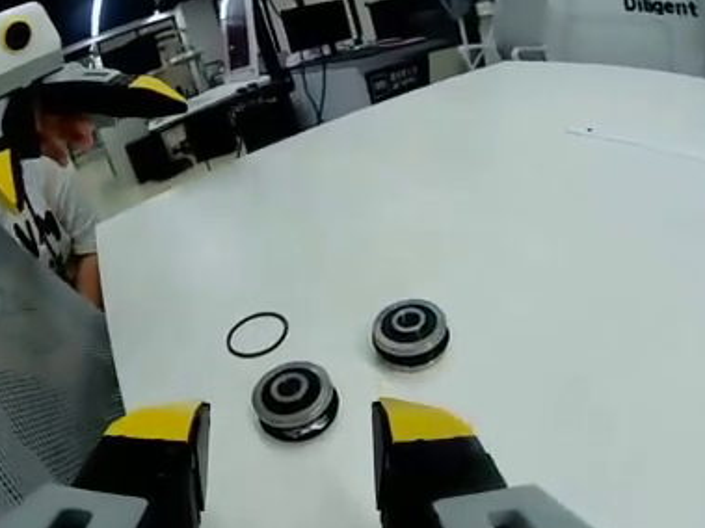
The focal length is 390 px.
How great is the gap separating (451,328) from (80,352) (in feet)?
0.911

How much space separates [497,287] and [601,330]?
0.079m

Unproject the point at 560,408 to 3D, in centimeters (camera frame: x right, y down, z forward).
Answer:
(10.6, 7.3, 16.7)

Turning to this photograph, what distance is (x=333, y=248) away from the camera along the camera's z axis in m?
0.339

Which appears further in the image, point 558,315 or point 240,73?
point 240,73

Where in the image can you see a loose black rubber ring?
(257, 337)

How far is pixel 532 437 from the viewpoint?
159 millimetres

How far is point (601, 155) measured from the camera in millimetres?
378

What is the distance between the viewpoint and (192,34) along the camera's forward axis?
14.290ft

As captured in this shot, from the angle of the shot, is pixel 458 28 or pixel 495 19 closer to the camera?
pixel 495 19

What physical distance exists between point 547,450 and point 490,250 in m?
0.168

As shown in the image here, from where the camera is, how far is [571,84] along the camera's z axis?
66.0cm

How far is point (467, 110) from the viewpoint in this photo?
2.046 feet

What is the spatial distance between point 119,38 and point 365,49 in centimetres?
404.3

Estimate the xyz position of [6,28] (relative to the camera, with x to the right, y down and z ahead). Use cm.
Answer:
(-22.6, -15.5, 15.0)

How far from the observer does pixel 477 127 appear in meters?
0.537

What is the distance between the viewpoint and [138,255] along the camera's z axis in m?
0.406

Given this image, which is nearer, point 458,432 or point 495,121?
point 458,432
